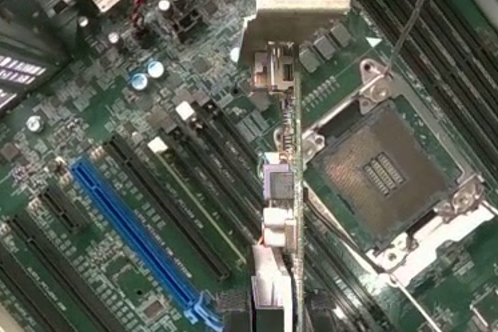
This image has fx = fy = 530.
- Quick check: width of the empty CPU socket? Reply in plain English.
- That'd be about 4.7 cm.
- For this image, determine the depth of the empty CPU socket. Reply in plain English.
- Its depth is about 26.8 cm.
